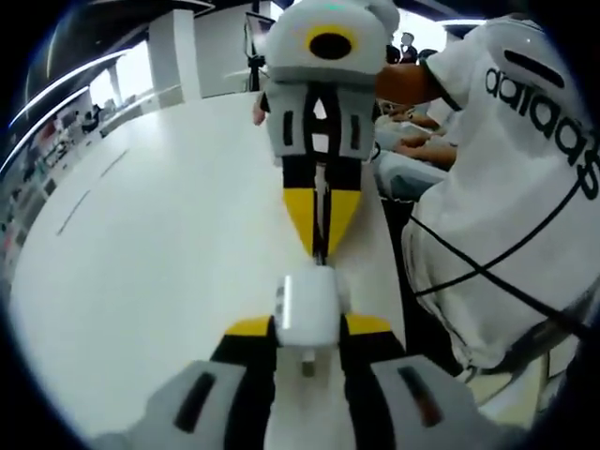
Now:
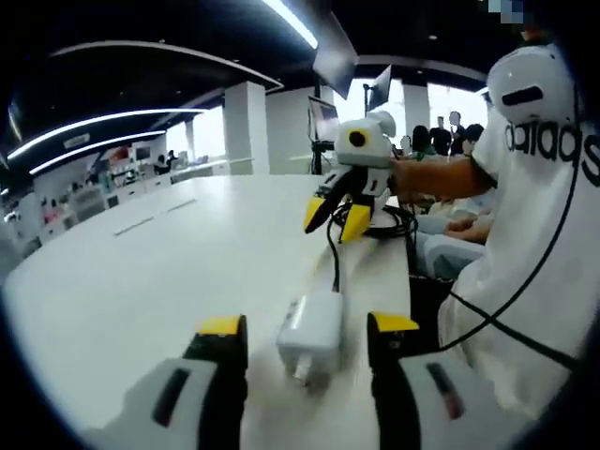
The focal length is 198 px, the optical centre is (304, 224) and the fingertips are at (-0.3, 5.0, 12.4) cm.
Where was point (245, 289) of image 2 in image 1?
[213, 249]
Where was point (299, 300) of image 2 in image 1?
[284, 284]
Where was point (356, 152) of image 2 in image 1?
[326, 64]
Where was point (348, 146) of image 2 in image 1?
[304, 58]
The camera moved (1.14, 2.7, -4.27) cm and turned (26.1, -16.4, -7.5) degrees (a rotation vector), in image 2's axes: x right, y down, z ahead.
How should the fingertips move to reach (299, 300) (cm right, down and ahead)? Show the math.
In image 1: (284, 284)
Lens distortion: small
Corrected for the turn = (284, 284) rotated by (-26.1, 16.4, 7.5) degrees = (327, 409)
Parallax in y = 409 - 300 = 109 px
Pixels from centre = 409 - 224 = 185 px
Depth = (focal length * move down - pixels from centre * move ahead) / parallax = (198 * 2.7 - 185 * (-4.27)) / 109 = (534.6 - (-789.95)) / 109 = 1324.55 / 109 = 12.2 cm
Right of the camera: about -0.3 cm
Down from the camera: about 4.9 cm
From the fingertips = (right, down, depth) - fingertips = (-0.3, 4.9, 12.2) - (-0.3, 5.0, 12.4) = (0.0, -0.1, -0.2) cm
If I closed now, would that point be between the fingertips? yes
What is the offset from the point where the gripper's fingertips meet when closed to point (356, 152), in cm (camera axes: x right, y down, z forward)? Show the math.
In image 1: (326, 64)
Lens distortion: too large to triangulate
Depth by eye: about 24.2 cm
Right of the camera: about 6.9 cm
Down from the camera: about -9.5 cm
From the fingertips = (right, down, depth) - fingertips = (6.9, -9.5, 24.2) - (-0.3, 5.0, 12.4) = (7.2, -14.5, 11.8) cm
If I closed now, would that point be between the fingertips? no
